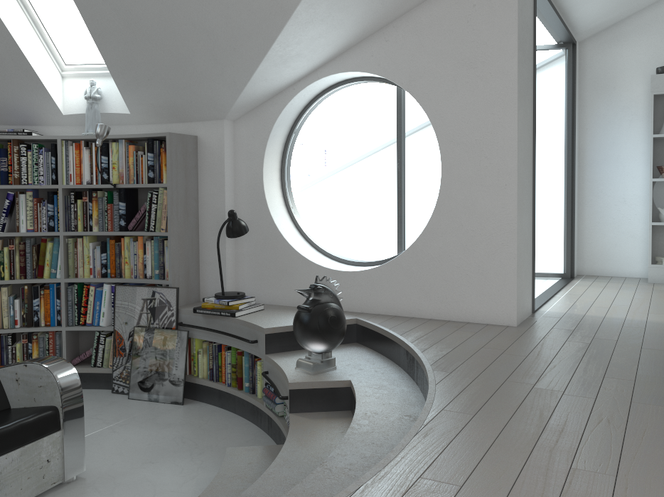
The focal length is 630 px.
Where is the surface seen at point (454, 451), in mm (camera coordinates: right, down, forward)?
(409, 676, 2138)

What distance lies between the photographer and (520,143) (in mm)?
4130

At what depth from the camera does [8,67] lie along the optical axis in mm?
4652

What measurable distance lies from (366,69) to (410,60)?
338mm

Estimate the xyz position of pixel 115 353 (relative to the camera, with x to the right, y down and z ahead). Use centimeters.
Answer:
(-172, 84, 502)

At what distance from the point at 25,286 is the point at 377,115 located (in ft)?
106

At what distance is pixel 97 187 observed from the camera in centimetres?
500

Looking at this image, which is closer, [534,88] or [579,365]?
[579,365]

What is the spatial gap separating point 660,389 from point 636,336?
43.9 inches

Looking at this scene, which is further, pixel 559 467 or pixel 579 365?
pixel 579 365

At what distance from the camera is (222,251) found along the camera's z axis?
16.6 feet

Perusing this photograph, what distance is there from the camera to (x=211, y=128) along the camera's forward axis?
5.02 meters

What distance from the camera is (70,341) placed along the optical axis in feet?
17.1

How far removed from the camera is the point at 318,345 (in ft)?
12.0

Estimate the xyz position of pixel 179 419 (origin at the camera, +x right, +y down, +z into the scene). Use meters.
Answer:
(-1.06, 1.20, 4.43)

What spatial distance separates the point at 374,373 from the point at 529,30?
8.47ft

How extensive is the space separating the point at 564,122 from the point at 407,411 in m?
26.1

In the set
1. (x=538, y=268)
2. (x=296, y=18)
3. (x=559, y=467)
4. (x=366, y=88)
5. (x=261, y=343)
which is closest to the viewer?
(x=559, y=467)

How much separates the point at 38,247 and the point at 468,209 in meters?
3.49

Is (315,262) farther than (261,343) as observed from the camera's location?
Yes

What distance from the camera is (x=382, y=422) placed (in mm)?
2894

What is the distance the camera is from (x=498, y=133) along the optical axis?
4089 millimetres

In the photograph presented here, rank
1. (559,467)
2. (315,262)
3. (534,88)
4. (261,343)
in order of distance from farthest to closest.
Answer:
(315,262), (534,88), (261,343), (559,467)
